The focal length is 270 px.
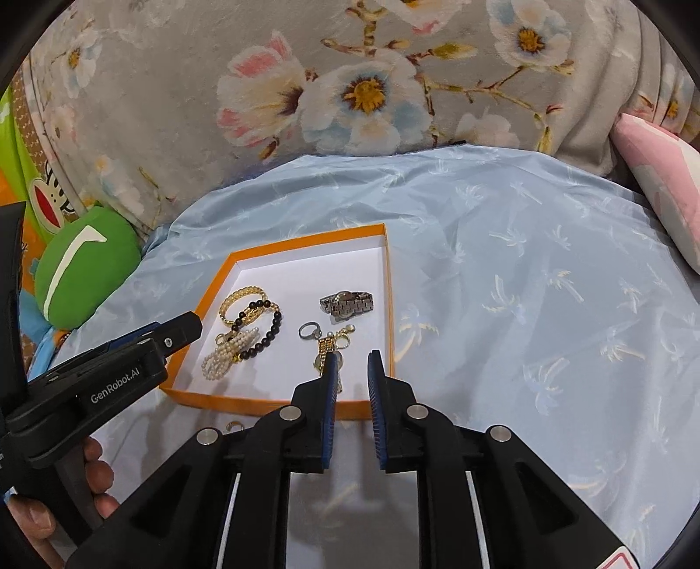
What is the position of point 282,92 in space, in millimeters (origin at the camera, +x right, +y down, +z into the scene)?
(-111, -325, 338)

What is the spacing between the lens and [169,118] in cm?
33.5

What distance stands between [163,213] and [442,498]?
2.273ft

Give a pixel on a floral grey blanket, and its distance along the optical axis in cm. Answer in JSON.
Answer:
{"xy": [350, 88], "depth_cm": 33.4}

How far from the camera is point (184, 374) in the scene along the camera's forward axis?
0.225m

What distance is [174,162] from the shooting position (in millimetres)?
412

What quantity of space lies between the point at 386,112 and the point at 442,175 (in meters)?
0.147

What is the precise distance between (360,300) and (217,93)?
0.419 metres

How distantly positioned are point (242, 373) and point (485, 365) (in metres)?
0.204

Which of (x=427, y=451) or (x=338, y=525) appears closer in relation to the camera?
(x=427, y=451)

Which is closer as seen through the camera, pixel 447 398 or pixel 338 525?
pixel 338 525

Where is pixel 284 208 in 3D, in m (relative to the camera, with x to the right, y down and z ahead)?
(-0.102, -0.130, 0.390)

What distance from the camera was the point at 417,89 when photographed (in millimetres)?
333

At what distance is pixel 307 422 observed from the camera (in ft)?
0.251

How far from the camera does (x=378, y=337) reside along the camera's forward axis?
8.79 inches

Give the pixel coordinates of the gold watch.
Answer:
(326,350)

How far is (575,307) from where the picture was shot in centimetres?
19.1

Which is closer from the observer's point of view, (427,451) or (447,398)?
(427,451)

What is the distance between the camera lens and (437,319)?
22.0cm

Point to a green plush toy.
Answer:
(83, 267)
